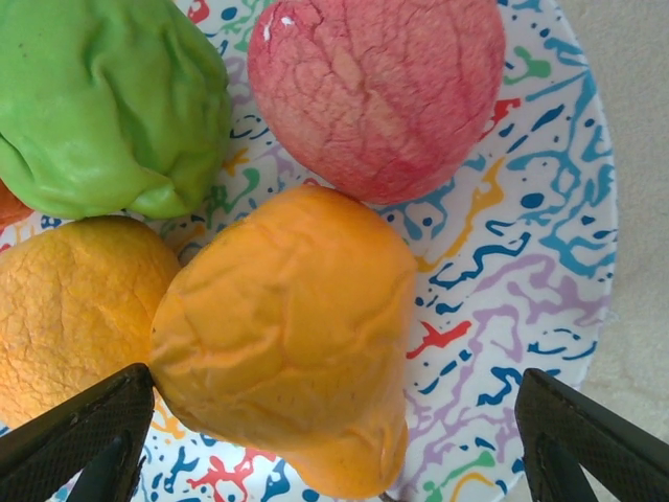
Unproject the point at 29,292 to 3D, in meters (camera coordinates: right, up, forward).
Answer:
(-0.073, -0.011, 0.099)

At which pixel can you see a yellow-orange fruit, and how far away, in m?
(287,334), 0.078 m

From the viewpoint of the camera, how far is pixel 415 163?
0.288 ft

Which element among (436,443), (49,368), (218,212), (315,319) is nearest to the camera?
(315,319)

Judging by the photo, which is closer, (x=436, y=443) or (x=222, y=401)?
(x=222, y=401)

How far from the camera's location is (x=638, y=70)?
0.120 metres

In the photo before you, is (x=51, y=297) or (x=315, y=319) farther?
(x=51, y=297)

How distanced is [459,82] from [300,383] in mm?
66

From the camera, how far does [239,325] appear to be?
0.079m

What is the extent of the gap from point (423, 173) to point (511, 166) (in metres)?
0.047

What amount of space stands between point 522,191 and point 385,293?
6.4 cm

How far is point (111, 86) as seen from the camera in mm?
93

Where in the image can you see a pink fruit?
(383, 95)

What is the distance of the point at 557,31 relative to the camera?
0.114m

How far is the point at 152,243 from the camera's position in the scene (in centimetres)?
12.2

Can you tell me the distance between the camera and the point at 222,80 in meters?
0.120

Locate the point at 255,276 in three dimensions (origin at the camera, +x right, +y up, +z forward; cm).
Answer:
(-1.5, -0.5, 8.0)

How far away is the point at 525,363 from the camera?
12.1 centimetres

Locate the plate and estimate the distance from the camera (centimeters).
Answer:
(544,210), 12.0 centimeters
